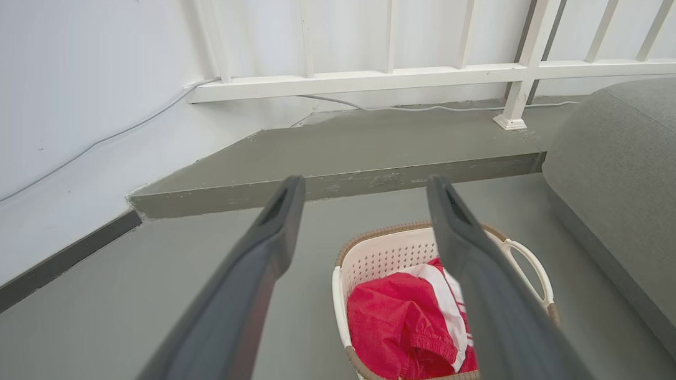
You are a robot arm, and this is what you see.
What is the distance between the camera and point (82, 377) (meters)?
0.502 meters
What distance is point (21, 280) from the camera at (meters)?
0.595 meters
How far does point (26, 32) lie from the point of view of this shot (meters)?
0.448 meters
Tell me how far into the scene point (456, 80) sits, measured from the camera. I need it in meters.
0.753 meters
